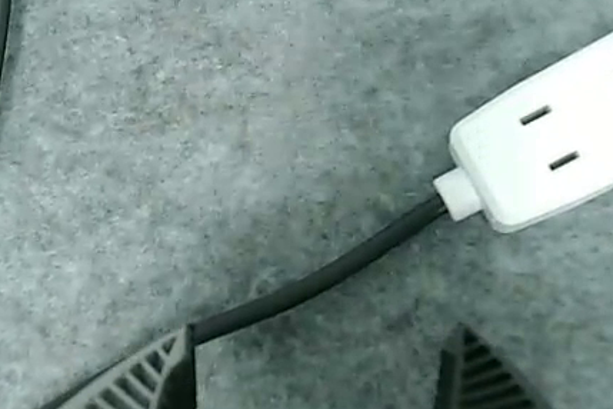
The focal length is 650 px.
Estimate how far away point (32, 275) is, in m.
0.16
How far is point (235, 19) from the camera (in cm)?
16.0
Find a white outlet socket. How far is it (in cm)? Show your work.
Location: (582, 123)
Edge pixels: (535, 75), (599, 193)
Span in the image = sqrt((599 - 535)^2 + (193 - 75)^2) = 134 px
Real span ≈ 2.8 cm
Distance from the camera = focal length * real span / span in the image = 650 * 2.8 / 134 = 13.6 cm
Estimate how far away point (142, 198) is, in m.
0.16
